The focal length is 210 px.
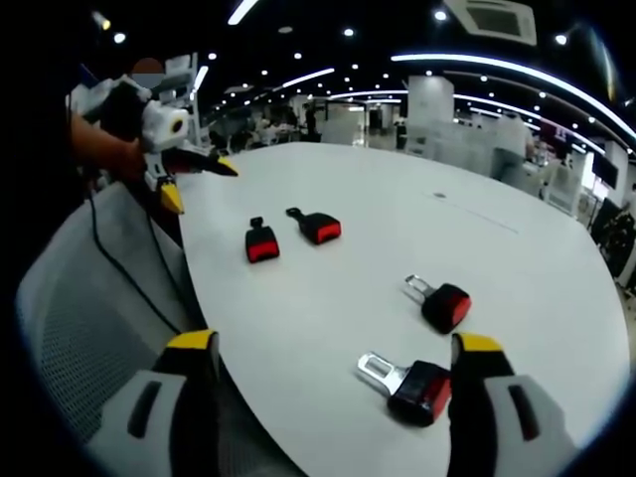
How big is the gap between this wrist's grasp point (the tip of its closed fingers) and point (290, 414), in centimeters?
8.6

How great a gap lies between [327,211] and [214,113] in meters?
6.184

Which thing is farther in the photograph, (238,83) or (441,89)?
(238,83)

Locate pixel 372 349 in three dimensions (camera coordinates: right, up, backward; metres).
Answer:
(0.046, -0.103, -0.183)

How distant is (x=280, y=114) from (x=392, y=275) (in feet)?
21.222

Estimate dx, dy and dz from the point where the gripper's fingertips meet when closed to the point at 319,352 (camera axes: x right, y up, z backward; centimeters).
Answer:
(-1.0, -4.3, -5.8)

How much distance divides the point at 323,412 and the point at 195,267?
0.284 m

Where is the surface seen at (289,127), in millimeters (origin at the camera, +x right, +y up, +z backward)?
(-949, 3103, -4953)

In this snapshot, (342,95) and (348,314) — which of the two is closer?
(348,314)

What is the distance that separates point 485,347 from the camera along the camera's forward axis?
0.073 metres

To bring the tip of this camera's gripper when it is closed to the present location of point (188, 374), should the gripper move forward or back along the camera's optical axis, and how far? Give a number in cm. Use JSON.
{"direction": "back", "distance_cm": 6.6}

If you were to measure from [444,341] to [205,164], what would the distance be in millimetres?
410

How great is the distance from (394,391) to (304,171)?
750mm

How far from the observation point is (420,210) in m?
0.444

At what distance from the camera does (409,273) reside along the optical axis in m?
0.273

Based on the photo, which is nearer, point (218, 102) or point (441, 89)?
point (441, 89)

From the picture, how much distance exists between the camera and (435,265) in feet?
0.929

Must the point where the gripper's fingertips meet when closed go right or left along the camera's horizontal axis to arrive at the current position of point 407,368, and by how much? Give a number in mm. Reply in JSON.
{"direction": "right", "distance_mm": 68}

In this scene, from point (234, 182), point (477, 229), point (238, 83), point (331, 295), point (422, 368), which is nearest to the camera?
point (422, 368)

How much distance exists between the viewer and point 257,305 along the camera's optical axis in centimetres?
23.5

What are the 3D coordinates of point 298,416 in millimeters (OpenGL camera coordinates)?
(-22, -142, -128)

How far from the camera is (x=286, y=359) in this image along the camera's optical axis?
0.580 ft

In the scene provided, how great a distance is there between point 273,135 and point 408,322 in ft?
18.722

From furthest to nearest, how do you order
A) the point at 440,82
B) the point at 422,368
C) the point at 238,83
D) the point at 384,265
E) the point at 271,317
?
the point at 238,83 > the point at 440,82 > the point at 384,265 > the point at 271,317 > the point at 422,368

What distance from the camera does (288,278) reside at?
0.275m

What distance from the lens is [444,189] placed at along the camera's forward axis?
58.0 centimetres

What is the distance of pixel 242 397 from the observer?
0.460 ft
